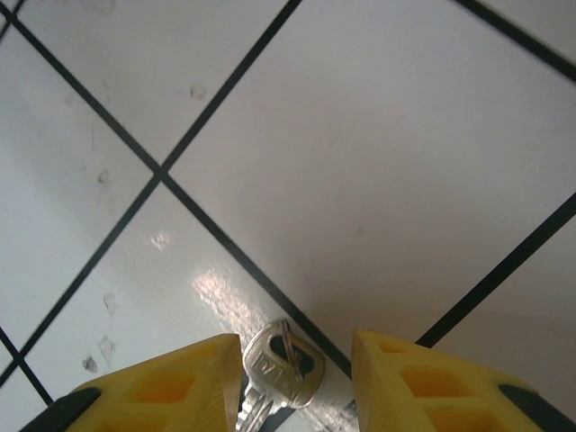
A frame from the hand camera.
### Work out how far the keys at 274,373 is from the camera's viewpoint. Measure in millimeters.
111 mm

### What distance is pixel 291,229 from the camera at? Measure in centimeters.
11 cm

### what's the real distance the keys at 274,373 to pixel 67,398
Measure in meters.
0.06 m

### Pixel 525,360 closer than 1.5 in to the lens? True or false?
False

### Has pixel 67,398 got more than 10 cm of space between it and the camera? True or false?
False

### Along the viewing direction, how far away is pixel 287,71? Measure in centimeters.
11 cm

